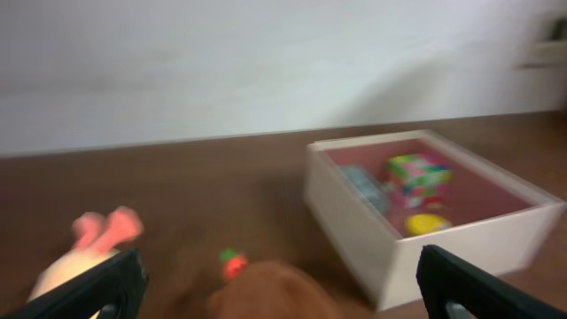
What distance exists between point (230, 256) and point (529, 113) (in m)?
0.966

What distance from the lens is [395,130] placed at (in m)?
0.687

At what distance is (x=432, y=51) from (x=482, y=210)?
1.490 feet

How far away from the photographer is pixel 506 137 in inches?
26.42

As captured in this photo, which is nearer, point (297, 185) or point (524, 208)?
point (524, 208)

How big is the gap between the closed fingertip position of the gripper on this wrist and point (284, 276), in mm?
115

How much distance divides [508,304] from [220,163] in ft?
1.621

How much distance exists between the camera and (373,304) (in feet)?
0.913

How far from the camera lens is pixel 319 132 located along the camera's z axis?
0.664m

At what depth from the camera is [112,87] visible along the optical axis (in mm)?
527

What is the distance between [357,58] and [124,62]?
0.465 metres

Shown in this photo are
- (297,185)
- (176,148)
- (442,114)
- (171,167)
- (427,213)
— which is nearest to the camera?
(427,213)

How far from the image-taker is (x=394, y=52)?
0.644m

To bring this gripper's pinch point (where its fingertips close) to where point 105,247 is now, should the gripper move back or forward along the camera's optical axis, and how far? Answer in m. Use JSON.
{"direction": "forward", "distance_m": 0.153}

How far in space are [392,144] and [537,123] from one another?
627 mm

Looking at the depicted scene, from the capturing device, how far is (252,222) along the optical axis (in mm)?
386

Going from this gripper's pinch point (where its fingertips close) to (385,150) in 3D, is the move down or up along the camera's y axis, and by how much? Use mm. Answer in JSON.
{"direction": "up", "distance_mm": 49}

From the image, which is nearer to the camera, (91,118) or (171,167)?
(171,167)

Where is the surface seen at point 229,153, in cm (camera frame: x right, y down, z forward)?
(-10.7, -1.3, 56.2)

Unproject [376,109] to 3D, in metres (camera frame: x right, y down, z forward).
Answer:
(0.225, -0.124, 0.700)

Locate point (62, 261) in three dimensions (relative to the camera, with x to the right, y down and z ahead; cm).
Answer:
(-18.0, 8.2, 23.0)

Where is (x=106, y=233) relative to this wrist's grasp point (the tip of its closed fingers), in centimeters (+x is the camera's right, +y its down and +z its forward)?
(-15.7, 3.2, 15.9)

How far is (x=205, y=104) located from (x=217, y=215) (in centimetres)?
27.8

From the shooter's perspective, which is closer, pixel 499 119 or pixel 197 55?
pixel 197 55

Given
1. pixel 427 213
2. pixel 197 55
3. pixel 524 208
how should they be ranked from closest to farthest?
pixel 524 208 < pixel 427 213 < pixel 197 55

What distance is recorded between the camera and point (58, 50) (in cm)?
48.1

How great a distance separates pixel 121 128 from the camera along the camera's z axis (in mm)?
564
